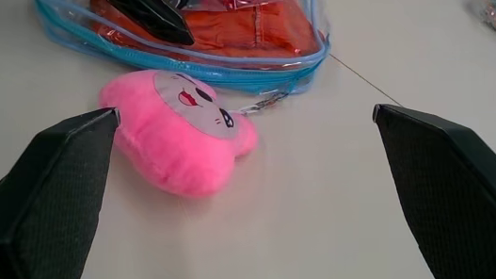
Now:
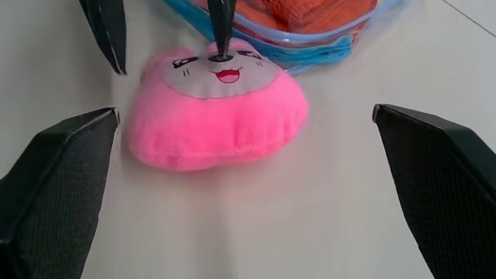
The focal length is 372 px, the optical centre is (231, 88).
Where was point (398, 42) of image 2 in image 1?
[310, 115]
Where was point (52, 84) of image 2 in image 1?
out of view
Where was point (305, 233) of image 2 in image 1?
out of view
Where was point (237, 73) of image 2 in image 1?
moved
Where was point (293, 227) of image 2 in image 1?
out of view
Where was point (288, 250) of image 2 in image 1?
out of view
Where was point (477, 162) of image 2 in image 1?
on the gripper
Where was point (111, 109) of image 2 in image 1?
on the gripper
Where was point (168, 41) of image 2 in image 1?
hidden
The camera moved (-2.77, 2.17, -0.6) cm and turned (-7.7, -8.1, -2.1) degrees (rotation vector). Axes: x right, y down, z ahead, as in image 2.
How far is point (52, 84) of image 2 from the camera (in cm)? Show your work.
In image 1: out of view, so can't triangulate
Depth by eye ≈ 22.6 cm
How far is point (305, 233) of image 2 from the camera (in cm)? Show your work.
In image 1: out of view, so can't triangulate
Depth by eye ≈ 19.5 cm
